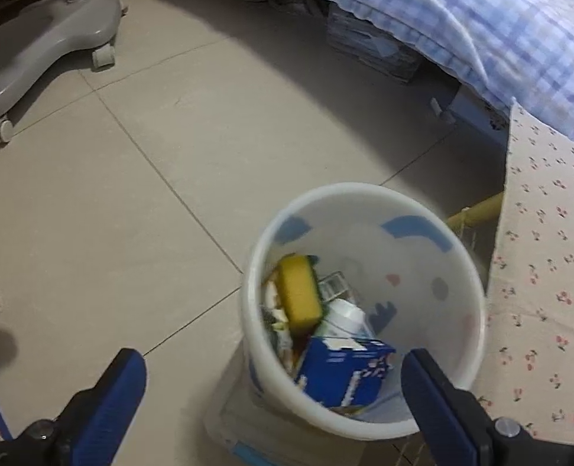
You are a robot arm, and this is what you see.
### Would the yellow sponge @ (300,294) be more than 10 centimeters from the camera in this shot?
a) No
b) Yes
b)

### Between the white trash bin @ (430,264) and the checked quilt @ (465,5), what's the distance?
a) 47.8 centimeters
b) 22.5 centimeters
a)

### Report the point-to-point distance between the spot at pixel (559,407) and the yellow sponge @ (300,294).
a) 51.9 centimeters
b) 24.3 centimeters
b)

